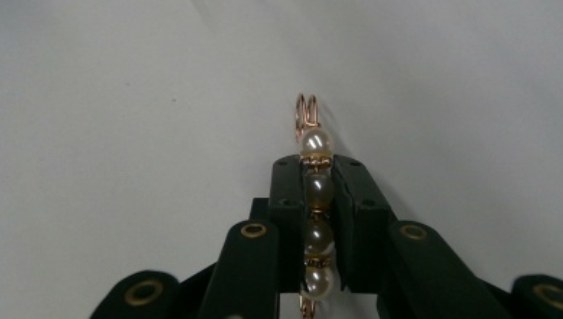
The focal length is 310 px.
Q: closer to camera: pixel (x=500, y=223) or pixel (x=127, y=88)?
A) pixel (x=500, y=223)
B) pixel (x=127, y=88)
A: A
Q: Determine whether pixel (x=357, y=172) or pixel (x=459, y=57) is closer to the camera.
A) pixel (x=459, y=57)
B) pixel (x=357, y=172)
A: B
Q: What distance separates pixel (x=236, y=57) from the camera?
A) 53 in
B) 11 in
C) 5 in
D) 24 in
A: C
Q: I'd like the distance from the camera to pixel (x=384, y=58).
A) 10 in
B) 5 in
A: B
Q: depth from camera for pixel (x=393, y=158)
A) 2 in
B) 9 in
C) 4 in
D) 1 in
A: C
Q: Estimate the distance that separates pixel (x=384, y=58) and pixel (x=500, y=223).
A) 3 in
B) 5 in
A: A
